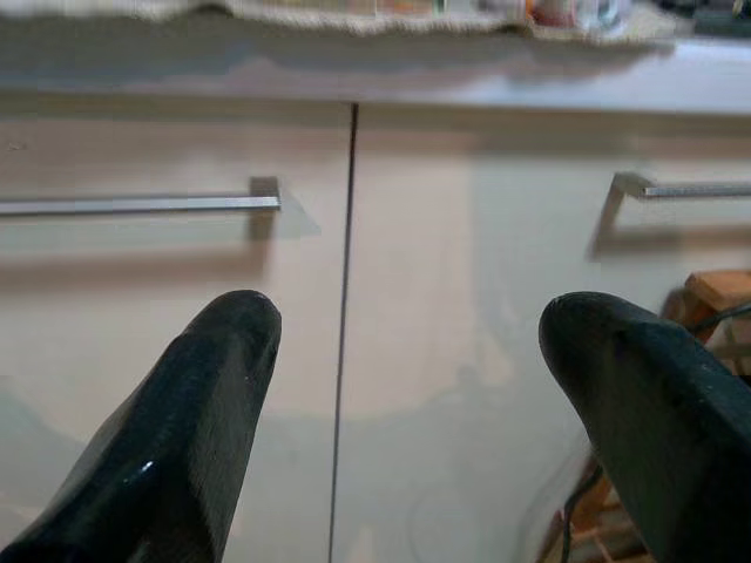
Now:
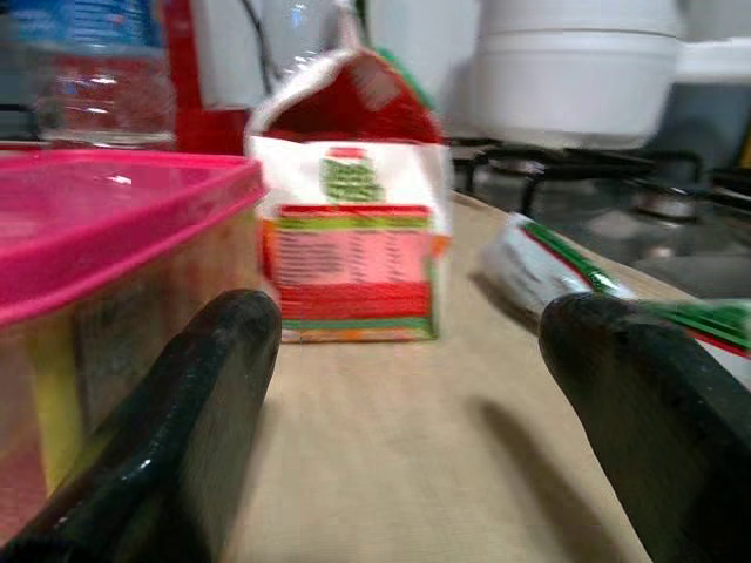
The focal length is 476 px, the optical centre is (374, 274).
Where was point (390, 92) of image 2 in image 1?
out of view
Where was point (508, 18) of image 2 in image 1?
out of view
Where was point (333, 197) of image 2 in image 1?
out of view
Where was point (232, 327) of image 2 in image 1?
on the gripper
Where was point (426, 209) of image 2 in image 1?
out of view
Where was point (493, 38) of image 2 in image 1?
out of view
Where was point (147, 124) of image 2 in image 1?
out of view
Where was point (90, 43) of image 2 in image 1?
out of view
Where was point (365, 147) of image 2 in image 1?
out of view
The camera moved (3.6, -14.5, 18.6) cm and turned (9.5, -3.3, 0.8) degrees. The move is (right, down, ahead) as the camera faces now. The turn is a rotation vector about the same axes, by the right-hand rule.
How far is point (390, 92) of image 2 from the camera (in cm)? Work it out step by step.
Same point in image 1: out of view, so can't triangulate
Depth ≈ 14.6 cm
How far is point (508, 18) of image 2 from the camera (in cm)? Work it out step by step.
Same point in image 1: out of view, so can't triangulate
Depth ≈ 41.9 cm
